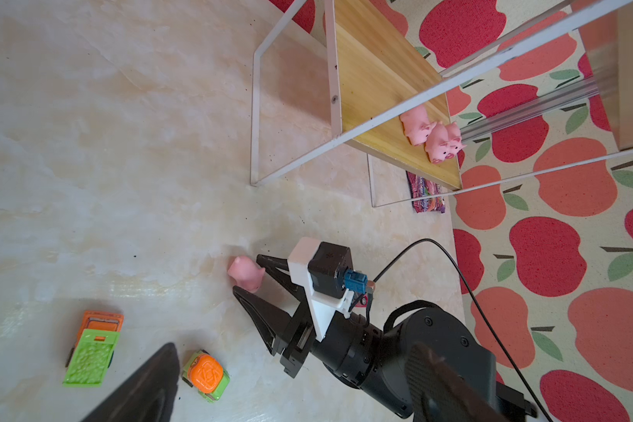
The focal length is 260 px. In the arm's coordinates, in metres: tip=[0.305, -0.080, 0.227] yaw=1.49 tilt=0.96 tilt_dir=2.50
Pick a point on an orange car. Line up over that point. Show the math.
Orange car: at (97, 320)
Going straight down, the gripper lands at: (158, 317)
Offset right in the image ≈ -0.050 m
Offset up in the image ≈ 0.001 m
Image right, in the arm's axes = (cos(yaw), sin(yaw)) = (cos(1.49), sin(1.49)) = (0.081, 0.997)
Image up, in the arm's axes = (-sin(yaw), cos(yaw)) = (-0.997, 0.081)
Move = offset right · image right + offset up · image up = -0.050 · (0.081, 0.997) + 0.001 · (-0.997, 0.081) = (-0.005, -0.050) m
New position = tip + move = (0.305, -0.080) + (-0.005, -0.050) = (0.300, -0.130) m
Distance to move = √((-0.005)² + (-0.050)²) = 0.050 m
Already lined up (within 0.02 m)? 0.050 ≥ 0.02, so no
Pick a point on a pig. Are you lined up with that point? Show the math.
Pig: at (417, 125)
Going straight down, the gripper lands at: (158, 317)
Offset right in the image ≈ 0.219 m
Offset up in the image ≈ 0.197 m
Image right, in the arm's axes = (cos(yaw), sin(yaw)) = (cos(1.49), sin(1.49)) = (0.081, 0.997)
Image up, in the arm's axes = (-sin(yaw), cos(yaw)) = (-0.997, 0.081)
Move = offset right · image right + offset up · image up = 0.219 · (0.081, 0.997) + 0.197 · (-0.997, 0.081) = (-0.179, 0.234) m
New position = tip + move = (0.305, -0.080) + (-0.179, 0.234) = (0.126, 0.154) m
Distance to move = √((-0.179)² + 0.234²) = 0.295 m
Lined up (within 0.02 m)? 0.295 ≥ 0.02, so no
